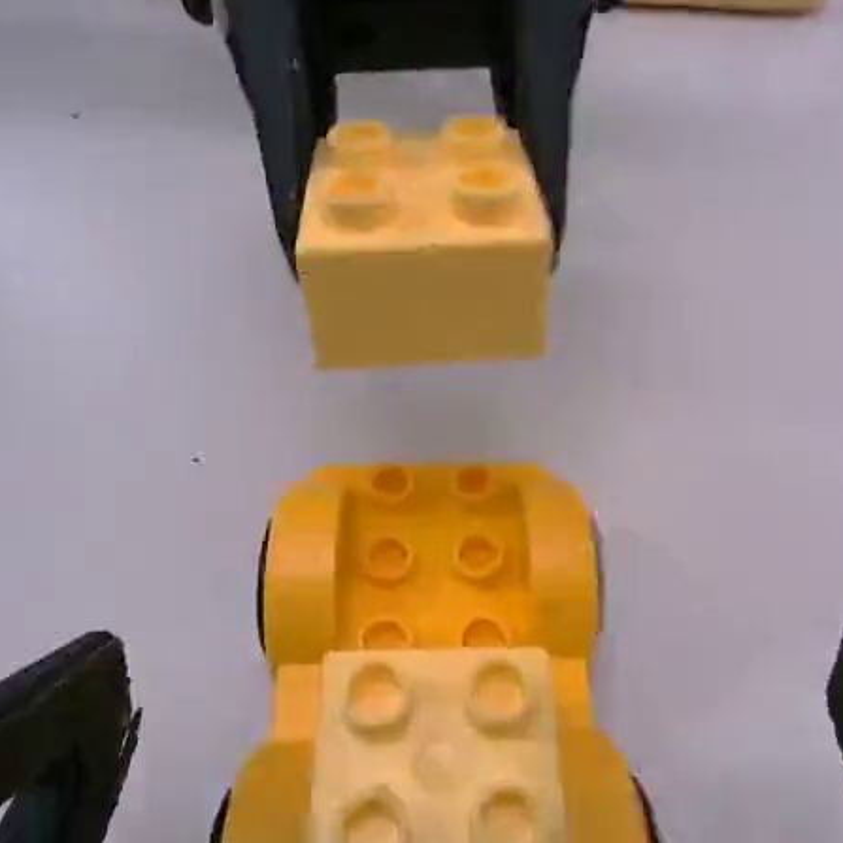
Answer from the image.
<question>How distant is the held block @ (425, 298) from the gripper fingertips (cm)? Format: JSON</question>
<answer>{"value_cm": 4.9}</answer>
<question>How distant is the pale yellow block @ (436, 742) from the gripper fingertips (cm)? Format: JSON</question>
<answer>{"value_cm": 1.3}</answer>
